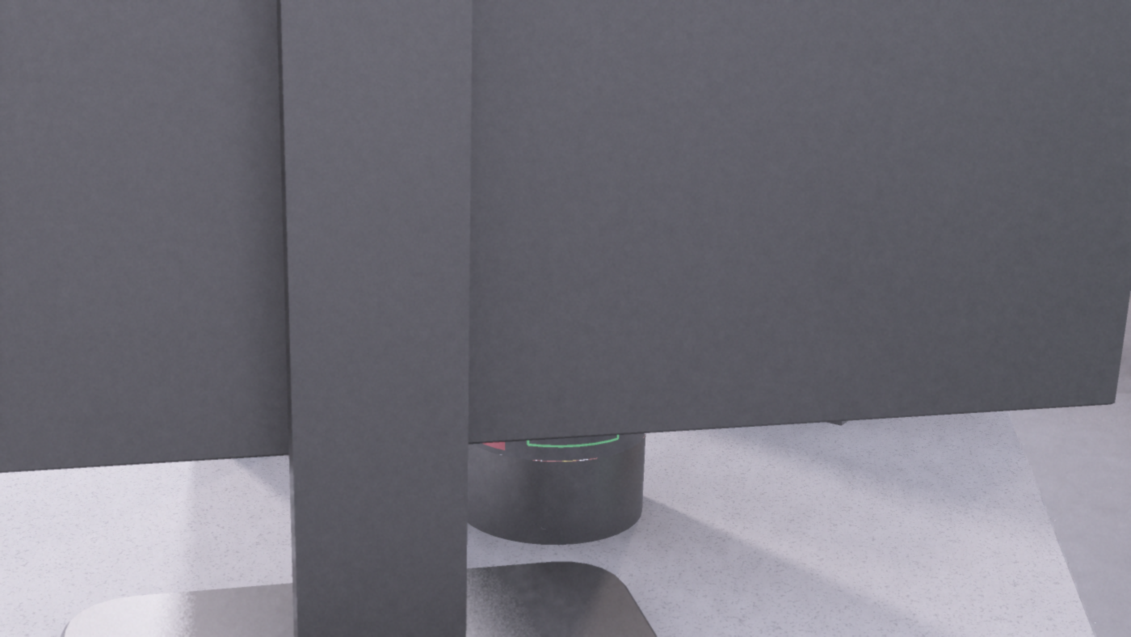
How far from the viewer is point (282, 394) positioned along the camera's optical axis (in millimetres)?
469

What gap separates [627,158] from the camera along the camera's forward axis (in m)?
0.475

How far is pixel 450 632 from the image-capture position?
0.478 metres

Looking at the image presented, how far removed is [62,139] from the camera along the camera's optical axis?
0.431 m

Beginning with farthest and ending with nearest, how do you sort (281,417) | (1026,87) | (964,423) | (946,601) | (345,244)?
(964,423)
(946,601)
(1026,87)
(281,417)
(345,244)

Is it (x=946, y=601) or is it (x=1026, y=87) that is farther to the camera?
(x=946, y=601)

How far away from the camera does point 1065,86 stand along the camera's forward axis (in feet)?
1.660

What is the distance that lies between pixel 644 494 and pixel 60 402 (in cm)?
32.5

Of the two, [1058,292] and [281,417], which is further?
[1058,292]

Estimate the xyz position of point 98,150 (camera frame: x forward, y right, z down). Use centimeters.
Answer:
(43.5, -14.0, -5.0)

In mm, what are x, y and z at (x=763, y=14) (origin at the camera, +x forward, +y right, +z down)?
(472, 65, -99)

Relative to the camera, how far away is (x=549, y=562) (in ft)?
1.991

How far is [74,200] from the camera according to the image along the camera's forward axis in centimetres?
43.7

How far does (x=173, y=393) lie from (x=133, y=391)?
0.012m

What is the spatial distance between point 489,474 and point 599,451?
5.1 cm

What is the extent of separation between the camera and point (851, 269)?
0.506 metres

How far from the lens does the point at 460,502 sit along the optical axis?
46.6 centimetres

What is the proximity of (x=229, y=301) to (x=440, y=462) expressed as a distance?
0.084 metres

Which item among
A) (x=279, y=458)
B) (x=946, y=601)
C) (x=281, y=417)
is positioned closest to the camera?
(x=281, y=417)

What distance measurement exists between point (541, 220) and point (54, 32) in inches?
6.26

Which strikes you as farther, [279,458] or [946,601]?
[279,458]

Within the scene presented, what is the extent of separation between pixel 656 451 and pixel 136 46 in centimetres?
40.4

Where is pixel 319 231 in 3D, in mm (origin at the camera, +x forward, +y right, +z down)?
(431, -73, -26)
